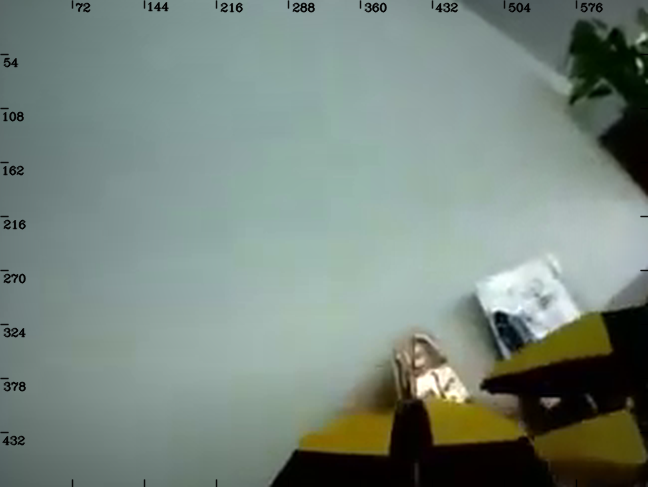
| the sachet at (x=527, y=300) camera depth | 20 centimetres |
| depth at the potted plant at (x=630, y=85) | 74 centimetres |
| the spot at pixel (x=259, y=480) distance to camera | 9 centimetres |
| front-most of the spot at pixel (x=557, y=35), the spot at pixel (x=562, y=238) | The spot at pixel (x=562, y=238) |
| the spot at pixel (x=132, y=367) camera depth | 10 centimetres |
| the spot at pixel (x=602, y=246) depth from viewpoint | 34 centimetres |
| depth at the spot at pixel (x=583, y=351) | 12 centimetres |
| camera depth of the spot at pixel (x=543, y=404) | 16 centimetres |
